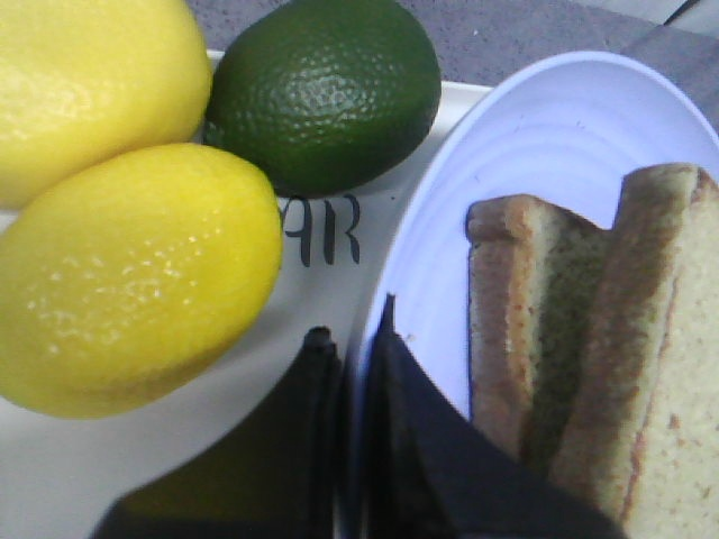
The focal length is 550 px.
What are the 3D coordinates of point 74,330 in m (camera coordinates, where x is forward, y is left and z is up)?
(0.122, 0.063, -0.019)

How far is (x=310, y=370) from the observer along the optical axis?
100 millimetres

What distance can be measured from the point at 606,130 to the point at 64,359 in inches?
7.21

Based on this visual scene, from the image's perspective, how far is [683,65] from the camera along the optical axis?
49.0 centimetres

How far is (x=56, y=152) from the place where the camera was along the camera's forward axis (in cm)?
13.0

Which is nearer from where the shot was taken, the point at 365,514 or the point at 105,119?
the point at 365,514

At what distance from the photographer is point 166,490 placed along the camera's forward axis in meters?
0.062

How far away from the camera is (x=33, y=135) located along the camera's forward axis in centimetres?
12.8

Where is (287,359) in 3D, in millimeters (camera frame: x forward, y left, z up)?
(189, 25, -40)

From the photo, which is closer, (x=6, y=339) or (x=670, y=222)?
(x=6, y=339)

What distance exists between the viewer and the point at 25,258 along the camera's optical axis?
12.1 cm

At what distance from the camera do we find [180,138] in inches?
6.20

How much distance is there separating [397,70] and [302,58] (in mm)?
32

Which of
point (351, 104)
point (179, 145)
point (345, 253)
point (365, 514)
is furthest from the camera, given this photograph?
point (345, 253)

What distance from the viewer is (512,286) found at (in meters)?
0.170

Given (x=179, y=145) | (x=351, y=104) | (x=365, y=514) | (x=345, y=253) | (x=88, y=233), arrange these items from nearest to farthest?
(x=365, y=514), (x=88, y=233), (x=179, y=145), (x=351, y=104), (x=345, y=253)

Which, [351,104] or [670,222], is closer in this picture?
[670,222]

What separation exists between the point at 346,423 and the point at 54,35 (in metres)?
0.115

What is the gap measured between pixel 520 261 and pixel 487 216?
0.060 ft

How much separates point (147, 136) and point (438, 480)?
0.115 metres

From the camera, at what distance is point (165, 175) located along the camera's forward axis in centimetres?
13.4

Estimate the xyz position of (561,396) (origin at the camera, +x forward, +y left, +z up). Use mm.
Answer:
(165, -60, -45)

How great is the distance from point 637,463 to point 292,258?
0.126 m
